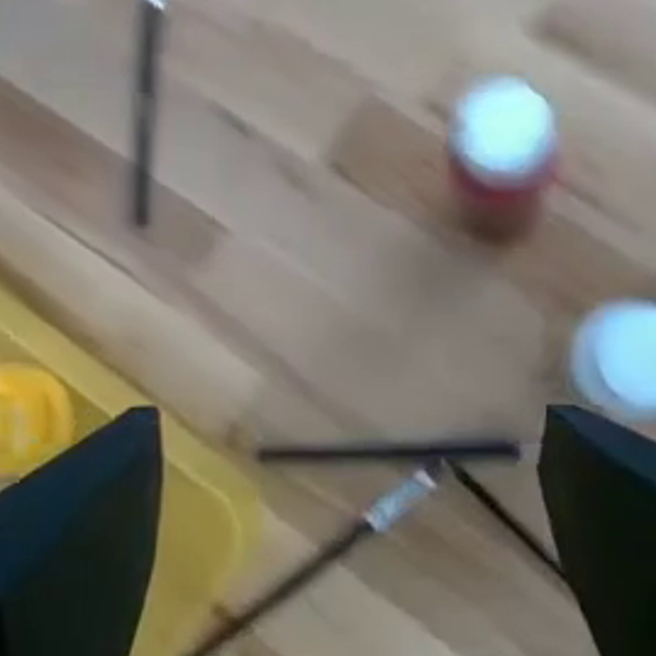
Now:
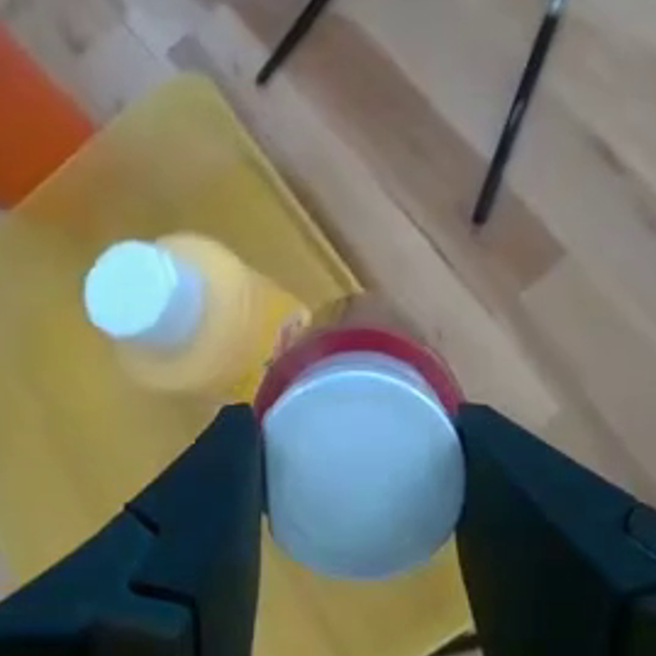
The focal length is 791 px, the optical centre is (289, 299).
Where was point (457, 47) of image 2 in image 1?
[77, 59]
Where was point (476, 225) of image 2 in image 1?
[141, 227]
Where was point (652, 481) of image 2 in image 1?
[354, 417]
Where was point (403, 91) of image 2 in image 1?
[39, 115]
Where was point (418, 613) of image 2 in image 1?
[190, 612]
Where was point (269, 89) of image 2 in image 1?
out of view
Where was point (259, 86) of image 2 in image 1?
out of view
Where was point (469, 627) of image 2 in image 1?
[237, 609]
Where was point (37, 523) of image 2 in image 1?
out of view
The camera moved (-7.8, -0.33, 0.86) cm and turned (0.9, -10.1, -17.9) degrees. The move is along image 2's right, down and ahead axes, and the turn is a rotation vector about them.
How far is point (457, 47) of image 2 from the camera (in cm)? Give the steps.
Match in image 1: (77, 59)
Lens distortion: small
Corrected for the turn = (77, 59) rotated by (-0.9, 10.1, 17.9) degrees = (298, 47)
Shift in x = 298 - 457 = -159 px
Pixels from centre = 298 - 289 = 9 px
Depth = (focal length × move right - pixels from centre × move ahead) / shift = (791 × (-7.8) - 9 × 0.86) / (-159) = (-6169.8 - 7.74) / (-159) = -6177.54 / (-159) = 38.9 cm
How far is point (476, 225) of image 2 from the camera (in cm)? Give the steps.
Match in image 1: (141, 227)
Lens distortion: small
Corrected for the turn = (141, 227) rotated by (-0.9, 10.1, 17.9) degrees = (307, 220)
Shift in x = 307 - 476 = -169 px
Pixels from centre = 307 - 289 = 18 px
Depth = (focal length × move right - pixels from centre × move ahead) / shift = (791 × (-7.8) - 18 × 0.86) / (-169) = (-6169.8 - 15.48) / (-169) = -6185.28 / (-169) = 36.6 cm
